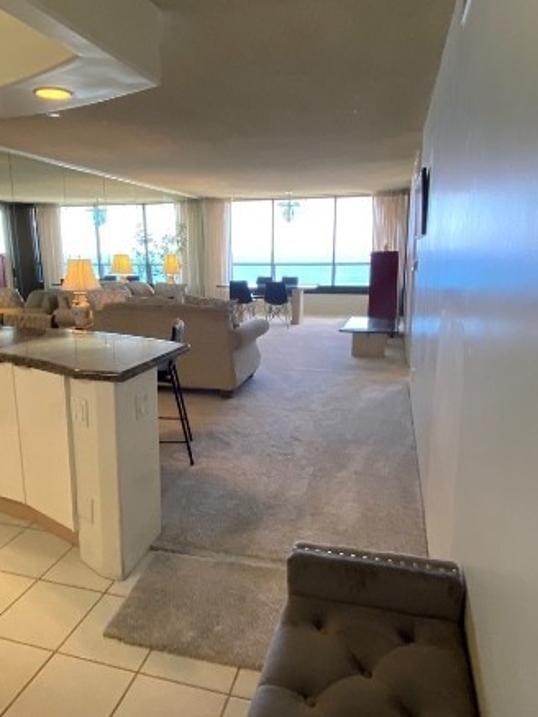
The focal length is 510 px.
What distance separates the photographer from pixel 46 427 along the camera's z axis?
7.55 ft

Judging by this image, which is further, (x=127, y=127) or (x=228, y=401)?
(x=228, y=401)

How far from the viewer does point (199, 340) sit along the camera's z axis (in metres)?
4.77

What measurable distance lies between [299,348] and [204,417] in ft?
10.2

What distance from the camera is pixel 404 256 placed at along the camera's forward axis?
8971 millimetres

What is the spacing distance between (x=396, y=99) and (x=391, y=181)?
458 cm

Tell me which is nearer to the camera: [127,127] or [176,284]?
[127,127]

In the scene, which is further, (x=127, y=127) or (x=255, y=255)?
(x=255, y=255)

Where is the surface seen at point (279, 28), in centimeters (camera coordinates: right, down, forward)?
(4, -144, 221)

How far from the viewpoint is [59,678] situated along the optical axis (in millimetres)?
1737

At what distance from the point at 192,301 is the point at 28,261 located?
1991 mm

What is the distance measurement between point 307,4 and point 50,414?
2018 millimetres

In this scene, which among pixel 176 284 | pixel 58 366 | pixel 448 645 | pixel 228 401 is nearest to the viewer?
pixel 448 645

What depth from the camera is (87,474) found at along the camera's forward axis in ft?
7.25

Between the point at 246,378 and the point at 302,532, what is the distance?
9.14 ft

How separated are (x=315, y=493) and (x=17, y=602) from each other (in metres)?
1.65

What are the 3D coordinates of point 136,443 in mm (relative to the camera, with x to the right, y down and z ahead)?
(-594, 375, 2267)

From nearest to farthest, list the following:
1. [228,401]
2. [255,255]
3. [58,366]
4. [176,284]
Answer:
[58,366], [228,401], [176,284], [255,255]

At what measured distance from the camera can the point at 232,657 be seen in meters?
1.85

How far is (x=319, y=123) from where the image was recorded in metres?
4.01

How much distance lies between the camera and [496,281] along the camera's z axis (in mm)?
1087

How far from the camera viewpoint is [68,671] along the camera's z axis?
1.76 metres

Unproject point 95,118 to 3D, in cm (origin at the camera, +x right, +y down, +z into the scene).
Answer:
(-124, -170, 354)
